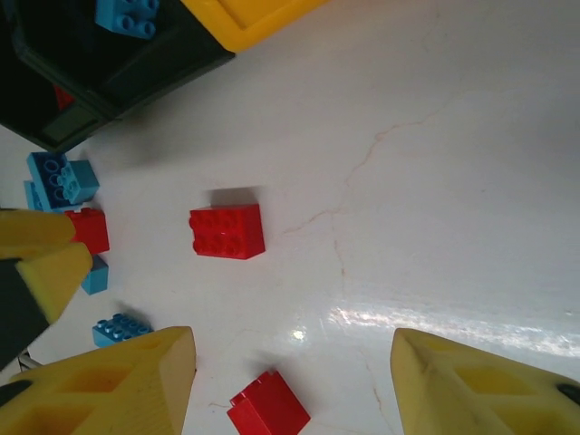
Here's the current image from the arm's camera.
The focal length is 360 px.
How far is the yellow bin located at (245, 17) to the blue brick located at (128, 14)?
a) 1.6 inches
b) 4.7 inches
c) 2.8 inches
b
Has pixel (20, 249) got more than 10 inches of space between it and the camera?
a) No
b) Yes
a
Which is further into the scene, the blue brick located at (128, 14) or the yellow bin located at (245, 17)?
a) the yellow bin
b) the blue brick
b
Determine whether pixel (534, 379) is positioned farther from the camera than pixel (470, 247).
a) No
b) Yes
a
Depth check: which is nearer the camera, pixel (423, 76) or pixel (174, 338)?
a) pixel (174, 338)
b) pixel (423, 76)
a
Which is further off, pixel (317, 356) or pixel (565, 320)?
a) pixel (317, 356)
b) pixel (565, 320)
a
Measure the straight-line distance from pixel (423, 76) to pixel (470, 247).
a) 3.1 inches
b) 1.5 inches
a
